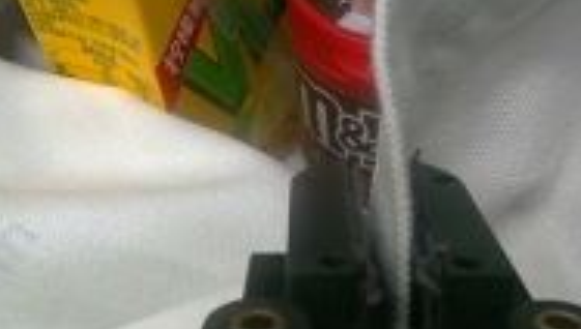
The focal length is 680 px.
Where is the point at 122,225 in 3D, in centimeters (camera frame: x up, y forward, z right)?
(-1.3, 14.3, -3.5)

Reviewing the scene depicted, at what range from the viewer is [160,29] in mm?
144

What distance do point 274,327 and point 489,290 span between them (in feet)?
0.076

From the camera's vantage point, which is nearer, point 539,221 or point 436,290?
point 436,290

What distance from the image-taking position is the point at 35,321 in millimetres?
137

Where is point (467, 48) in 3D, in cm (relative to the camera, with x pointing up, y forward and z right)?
(1.6, 9.2, 2.4)

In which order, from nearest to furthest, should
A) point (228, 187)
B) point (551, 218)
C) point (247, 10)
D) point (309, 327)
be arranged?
1. point (309, 327)
2. point (551, 218)
3. point (228, 187)
4. point (247, 10)

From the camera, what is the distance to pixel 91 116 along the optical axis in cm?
16.1

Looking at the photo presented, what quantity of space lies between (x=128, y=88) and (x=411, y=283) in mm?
99

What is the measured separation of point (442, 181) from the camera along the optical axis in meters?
0.091

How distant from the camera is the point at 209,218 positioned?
0.443 ft

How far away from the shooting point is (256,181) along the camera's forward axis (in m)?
0.139

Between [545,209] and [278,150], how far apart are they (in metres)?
0.098

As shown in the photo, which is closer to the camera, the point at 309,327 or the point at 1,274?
the point at 309,327

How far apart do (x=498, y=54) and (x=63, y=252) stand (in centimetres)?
9.7

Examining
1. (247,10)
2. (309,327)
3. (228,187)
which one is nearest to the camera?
(309,327)

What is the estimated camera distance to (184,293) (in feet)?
0.449

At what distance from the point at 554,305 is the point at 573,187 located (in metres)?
0.039

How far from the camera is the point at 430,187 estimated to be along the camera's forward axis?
9.0 centimetres

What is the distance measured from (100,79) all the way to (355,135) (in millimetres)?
61

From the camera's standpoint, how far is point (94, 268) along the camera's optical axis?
143 millimetres

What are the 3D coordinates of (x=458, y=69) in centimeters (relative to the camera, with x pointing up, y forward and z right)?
(1.3, 9.4, 2.4)

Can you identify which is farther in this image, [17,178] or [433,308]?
[17,178]
